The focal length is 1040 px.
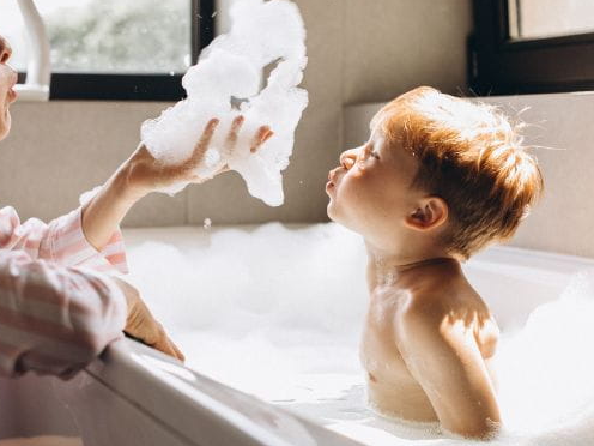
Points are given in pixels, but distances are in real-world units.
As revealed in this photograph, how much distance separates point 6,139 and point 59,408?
1.22 meters

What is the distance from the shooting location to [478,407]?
48.7 inches

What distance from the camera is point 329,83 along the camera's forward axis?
2.51 m

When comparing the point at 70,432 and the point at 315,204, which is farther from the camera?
the point at 315,204

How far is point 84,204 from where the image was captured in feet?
4.84

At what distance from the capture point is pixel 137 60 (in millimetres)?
2577

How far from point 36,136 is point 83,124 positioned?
0.35 feet

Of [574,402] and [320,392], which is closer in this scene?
[574,402]

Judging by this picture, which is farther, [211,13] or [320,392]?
[211,13]

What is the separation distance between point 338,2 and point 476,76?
1.30 feet

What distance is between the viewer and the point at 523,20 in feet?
8.06

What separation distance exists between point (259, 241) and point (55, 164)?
1.57 feet

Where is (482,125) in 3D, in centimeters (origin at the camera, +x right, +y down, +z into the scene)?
(25, -13, 140)

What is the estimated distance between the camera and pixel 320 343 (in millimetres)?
1959

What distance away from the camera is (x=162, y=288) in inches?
79.8

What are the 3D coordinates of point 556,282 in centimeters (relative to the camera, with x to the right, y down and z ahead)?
(42, 10, 169)

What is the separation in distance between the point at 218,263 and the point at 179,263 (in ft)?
0.29

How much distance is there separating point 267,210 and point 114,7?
2.05ft

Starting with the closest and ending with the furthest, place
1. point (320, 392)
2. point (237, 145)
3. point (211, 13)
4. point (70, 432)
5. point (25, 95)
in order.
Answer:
point (70, 432)
point (237, 145)
point (320, 392)
point (25, 95)
point (211, 13)

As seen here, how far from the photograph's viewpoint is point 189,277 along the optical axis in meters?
2.06

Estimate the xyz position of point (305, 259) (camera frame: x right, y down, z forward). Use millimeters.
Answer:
(19, 76, 2187)

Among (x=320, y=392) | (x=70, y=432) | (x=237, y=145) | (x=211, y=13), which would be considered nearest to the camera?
(x=70, y=432)

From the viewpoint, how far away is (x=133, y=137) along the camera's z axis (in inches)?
92.4
